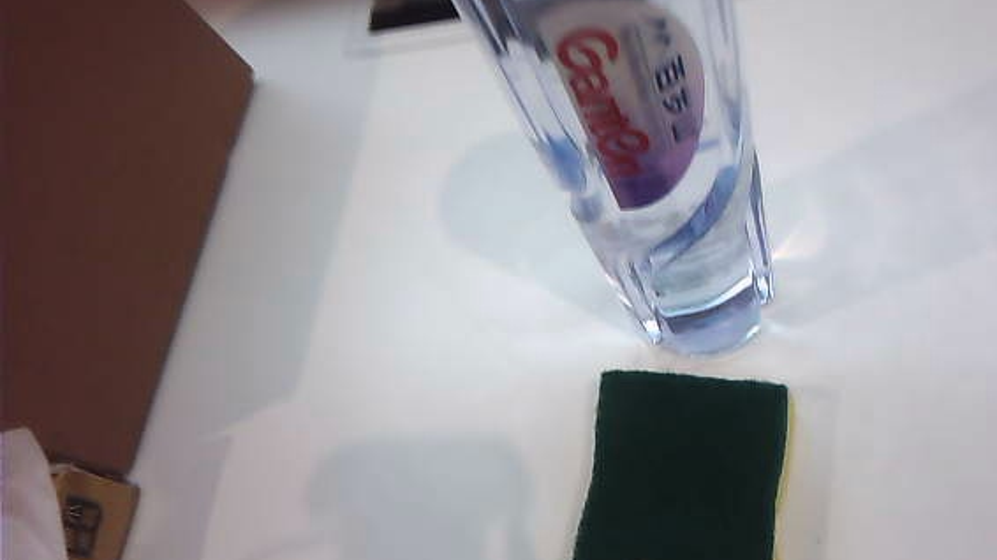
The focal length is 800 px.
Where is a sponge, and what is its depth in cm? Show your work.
Pixel: (687, 469)
Endpoints: (581, 521), (772, 542)
Size in the image = sqrt((772 - 581)**2 + (542 - 521)**2) = 192 px
Actual size ~ 6.5 cm
Distance = focal length * actual size / size in the image = 800 * 6.5 / 192 = 27.1 cm
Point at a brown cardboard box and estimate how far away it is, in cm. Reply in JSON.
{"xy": [124, 92], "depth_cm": 37.5}
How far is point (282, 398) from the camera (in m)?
0.370
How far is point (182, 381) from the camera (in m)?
0.390
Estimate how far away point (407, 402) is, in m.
0.352
